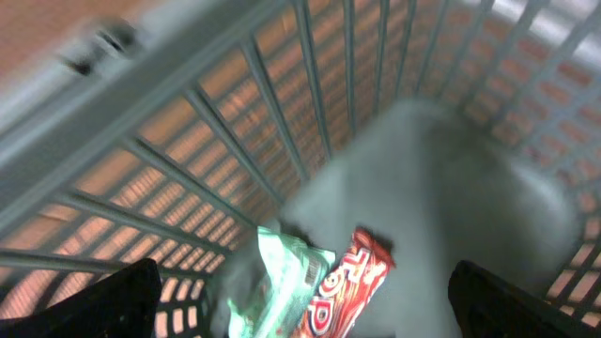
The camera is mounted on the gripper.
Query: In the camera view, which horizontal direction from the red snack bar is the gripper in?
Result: left
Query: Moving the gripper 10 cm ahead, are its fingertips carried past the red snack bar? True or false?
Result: false
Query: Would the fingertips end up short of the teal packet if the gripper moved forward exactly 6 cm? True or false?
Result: true
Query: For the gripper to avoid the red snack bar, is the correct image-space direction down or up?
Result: up
